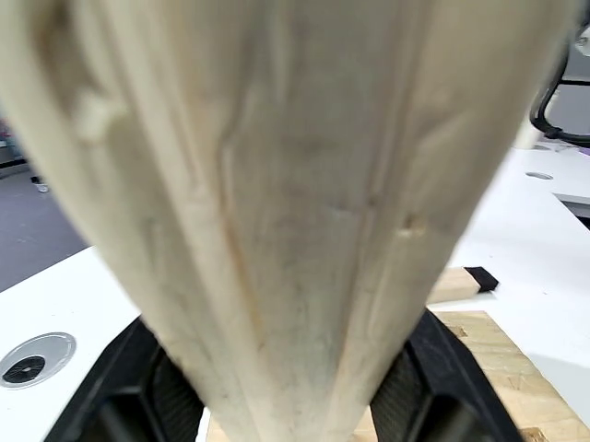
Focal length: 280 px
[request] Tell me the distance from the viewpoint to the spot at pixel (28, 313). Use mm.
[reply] 283 millimeters or so.
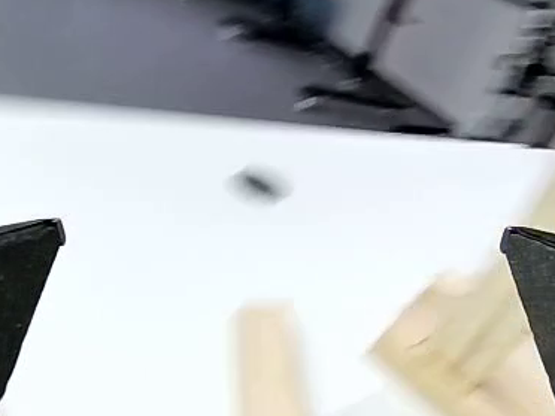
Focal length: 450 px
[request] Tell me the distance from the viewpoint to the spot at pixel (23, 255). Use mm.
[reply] 85 millimeters or so.
